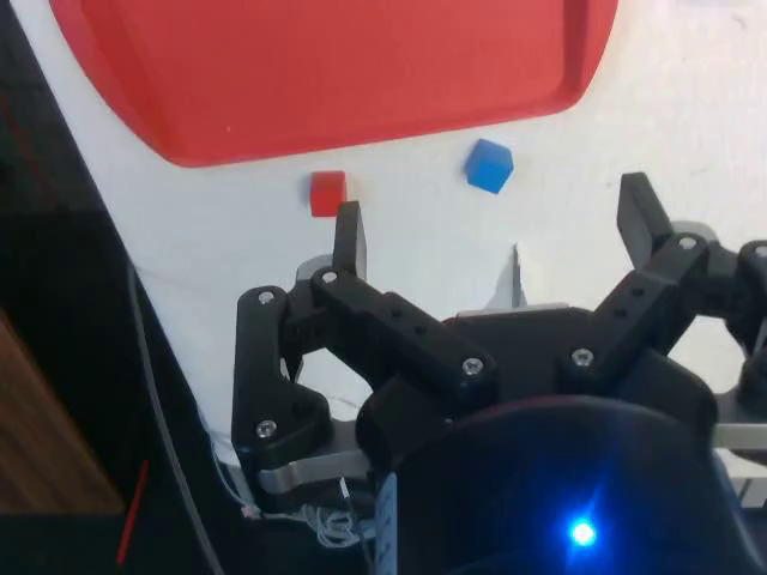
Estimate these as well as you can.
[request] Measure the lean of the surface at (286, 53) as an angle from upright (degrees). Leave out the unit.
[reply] 89
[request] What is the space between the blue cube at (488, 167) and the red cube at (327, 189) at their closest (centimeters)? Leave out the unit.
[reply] 10
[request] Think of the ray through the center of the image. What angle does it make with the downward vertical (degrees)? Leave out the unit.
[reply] 45
